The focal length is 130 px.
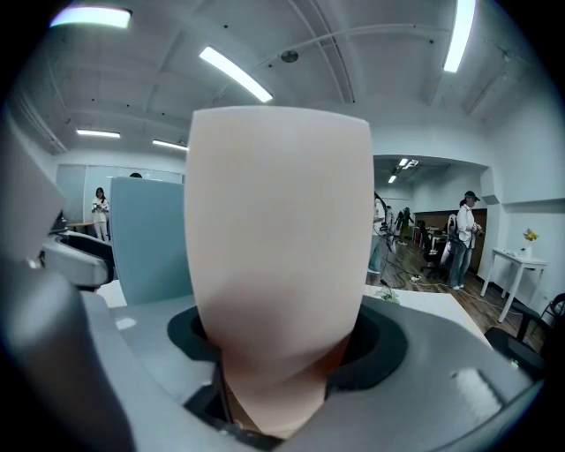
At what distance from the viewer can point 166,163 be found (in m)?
3.42

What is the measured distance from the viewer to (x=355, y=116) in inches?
76.88

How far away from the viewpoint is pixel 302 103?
2399 mm

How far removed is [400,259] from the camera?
8.943 ft

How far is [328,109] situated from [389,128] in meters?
1.26

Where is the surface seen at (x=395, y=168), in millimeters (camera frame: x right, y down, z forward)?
(3756, -1900, 3554)

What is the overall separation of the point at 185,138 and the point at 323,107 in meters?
4.49

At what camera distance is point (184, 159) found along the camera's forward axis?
3.88 meters

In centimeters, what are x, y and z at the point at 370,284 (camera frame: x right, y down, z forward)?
(132.1, 93.7, 175.9)

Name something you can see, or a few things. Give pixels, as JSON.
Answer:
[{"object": "beige box", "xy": [278, 248]}]

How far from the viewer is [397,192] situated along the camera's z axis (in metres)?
4.18

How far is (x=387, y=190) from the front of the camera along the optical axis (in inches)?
172.38

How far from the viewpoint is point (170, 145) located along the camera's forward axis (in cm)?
262.1
